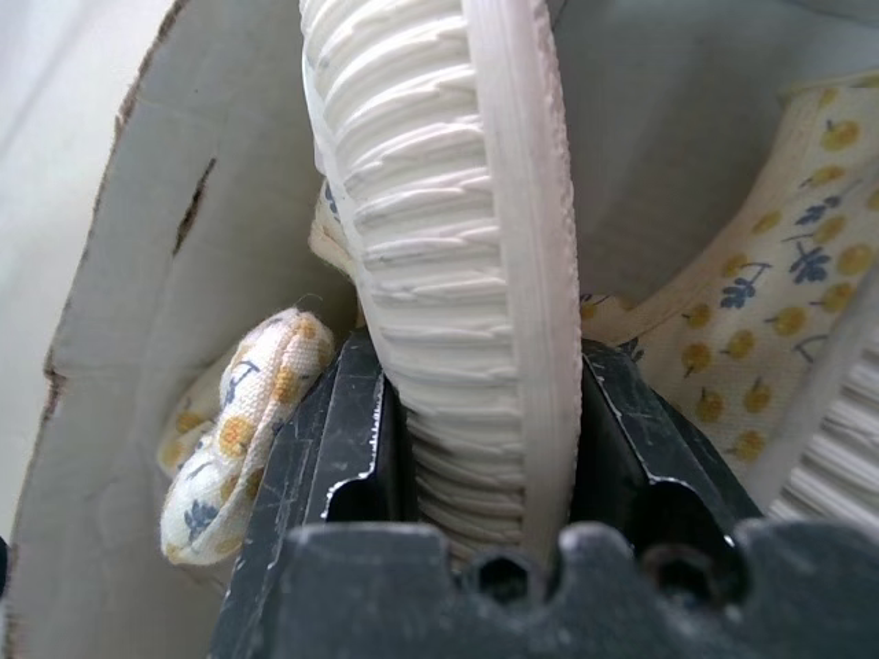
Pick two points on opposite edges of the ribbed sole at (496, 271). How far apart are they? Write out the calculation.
True size ≈ 2.6 cm
Opposite edges: (359, 287), (576, 263)
Size in pixels = √((576 - 359)² + (287 - 263)²) = 218 px
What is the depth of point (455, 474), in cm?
6.7
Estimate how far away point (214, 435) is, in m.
0.077
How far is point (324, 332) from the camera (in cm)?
8.6
